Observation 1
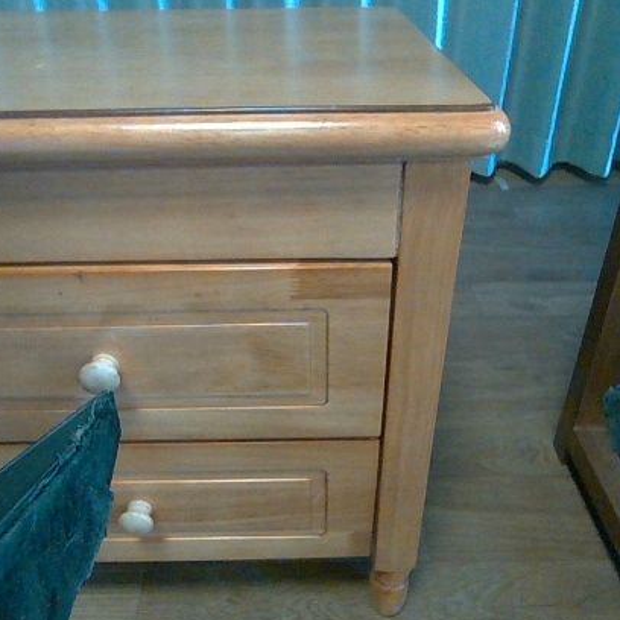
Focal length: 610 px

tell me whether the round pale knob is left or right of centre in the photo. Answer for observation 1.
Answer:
left
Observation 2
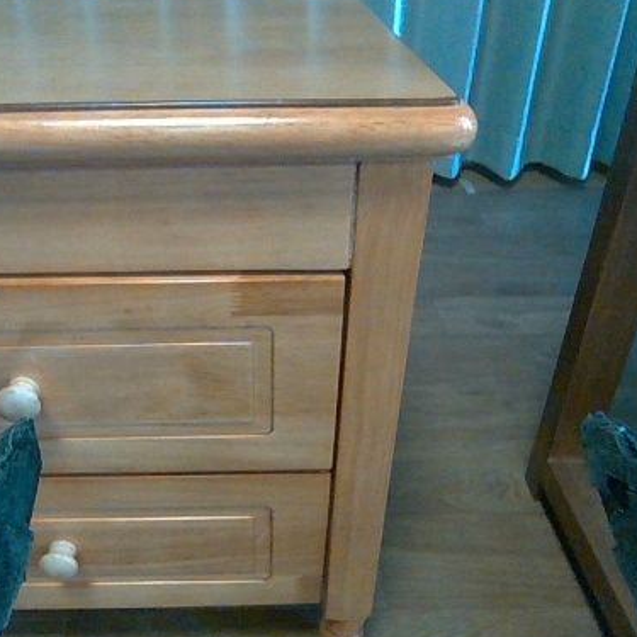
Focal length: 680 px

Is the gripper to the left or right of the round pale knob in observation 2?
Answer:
right
